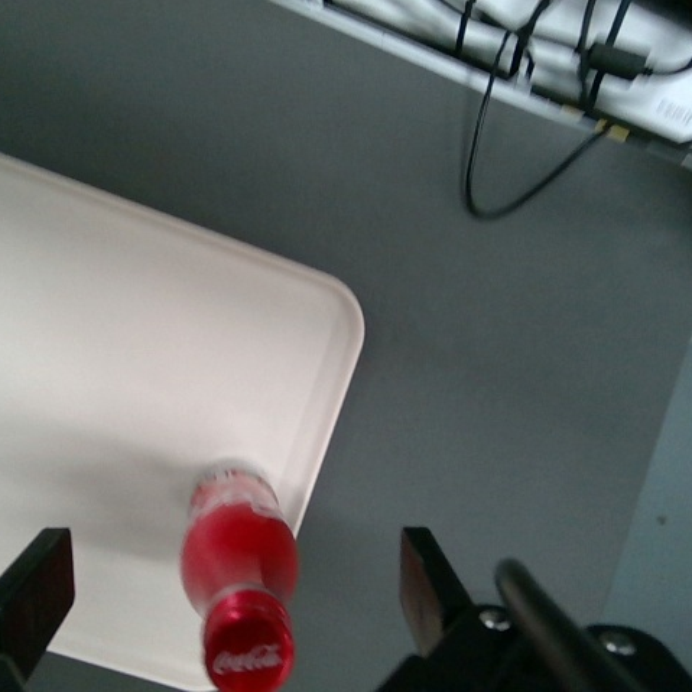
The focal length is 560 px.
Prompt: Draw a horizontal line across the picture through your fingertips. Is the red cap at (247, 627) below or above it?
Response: below

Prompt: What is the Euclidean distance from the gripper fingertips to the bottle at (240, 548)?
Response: roughly 5.7 centimetres

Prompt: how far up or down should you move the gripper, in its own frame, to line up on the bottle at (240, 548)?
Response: down by 2.9 centimetres

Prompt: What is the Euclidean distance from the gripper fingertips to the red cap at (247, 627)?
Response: roughly 2.8 centimetres

